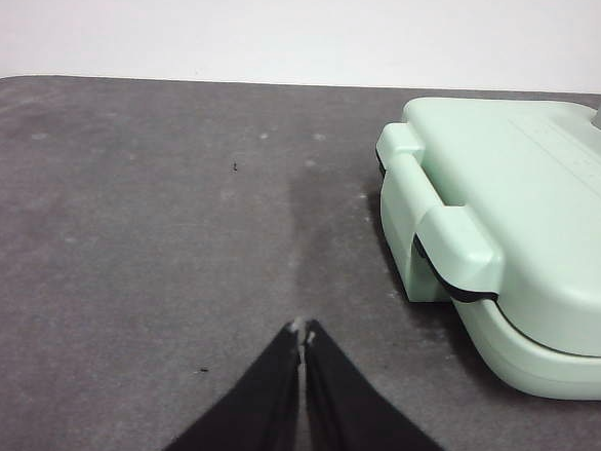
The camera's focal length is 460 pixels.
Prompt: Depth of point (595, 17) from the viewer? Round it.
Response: ~27 in

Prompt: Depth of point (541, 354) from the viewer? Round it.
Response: ~8 in

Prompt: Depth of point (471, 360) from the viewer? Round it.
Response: ~11 in

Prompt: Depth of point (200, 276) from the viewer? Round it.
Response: ~13 in

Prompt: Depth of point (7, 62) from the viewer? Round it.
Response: ~26 in

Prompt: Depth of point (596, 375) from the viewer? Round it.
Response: ~8 in

